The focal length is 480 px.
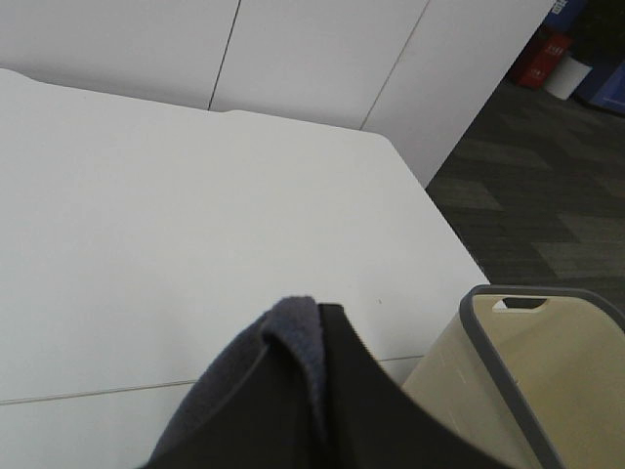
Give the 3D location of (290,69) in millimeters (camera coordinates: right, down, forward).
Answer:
(-42, -302, 1019)

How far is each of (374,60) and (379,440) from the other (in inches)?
42.98

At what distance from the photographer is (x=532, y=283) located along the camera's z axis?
2.283m

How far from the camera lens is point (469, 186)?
2.792 meters

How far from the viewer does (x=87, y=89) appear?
896 mm

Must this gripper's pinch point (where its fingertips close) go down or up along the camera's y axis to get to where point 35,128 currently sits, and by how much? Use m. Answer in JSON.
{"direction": "up", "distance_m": 0.161}

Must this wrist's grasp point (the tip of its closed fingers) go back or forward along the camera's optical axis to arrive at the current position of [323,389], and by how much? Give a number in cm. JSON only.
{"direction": "back", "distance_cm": 3.3}

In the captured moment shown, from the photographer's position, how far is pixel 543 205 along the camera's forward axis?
295.3cm

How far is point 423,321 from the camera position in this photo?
2.474ft

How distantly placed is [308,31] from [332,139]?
0.234 metres

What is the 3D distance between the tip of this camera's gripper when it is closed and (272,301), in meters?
0.556

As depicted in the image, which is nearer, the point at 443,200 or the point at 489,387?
the point at 489,387

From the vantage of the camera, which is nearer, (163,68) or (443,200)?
(163,68)

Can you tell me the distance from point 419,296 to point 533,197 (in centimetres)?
250.0

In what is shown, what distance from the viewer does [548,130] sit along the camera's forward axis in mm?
4021

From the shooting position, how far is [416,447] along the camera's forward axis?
0.063m

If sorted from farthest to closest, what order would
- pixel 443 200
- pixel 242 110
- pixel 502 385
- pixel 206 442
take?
pixel 443 200
pixel 242 110
pixel 502 385
pixel 206 442

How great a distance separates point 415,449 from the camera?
6.2 cm

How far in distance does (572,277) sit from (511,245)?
13.92 inches

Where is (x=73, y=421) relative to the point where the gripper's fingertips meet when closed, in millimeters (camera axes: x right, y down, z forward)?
(-226, 167, 343)

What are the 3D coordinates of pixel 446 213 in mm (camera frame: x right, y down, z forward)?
(696, 2, 2468)

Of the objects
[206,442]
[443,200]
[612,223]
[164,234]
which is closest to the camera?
[206,442]

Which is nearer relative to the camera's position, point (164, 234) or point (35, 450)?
point (35, 450)

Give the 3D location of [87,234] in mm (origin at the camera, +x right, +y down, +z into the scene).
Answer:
(-291, 27, 633)

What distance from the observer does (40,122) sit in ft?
2.483

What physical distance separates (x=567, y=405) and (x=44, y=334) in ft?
2.064

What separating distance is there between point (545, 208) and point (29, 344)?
2980 millimetres
